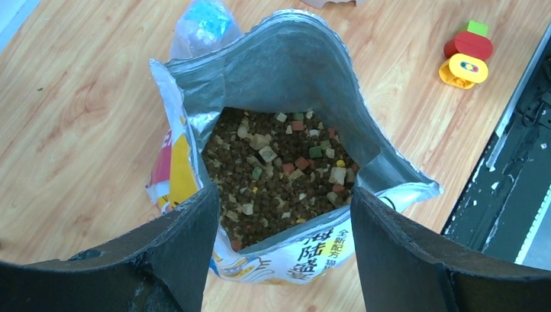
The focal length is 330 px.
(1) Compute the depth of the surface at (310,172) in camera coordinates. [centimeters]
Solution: Estimated at 38.8 cm.
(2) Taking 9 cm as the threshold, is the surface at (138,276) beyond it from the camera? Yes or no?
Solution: no
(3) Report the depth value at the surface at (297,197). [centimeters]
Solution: About 37.7 cm from the camera.
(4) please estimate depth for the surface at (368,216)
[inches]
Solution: It's about 4.5 in away.
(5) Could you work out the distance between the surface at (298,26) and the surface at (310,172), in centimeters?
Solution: Estimated: 17.9 cm.
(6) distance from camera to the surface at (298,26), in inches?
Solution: Approximately 10.2 in.
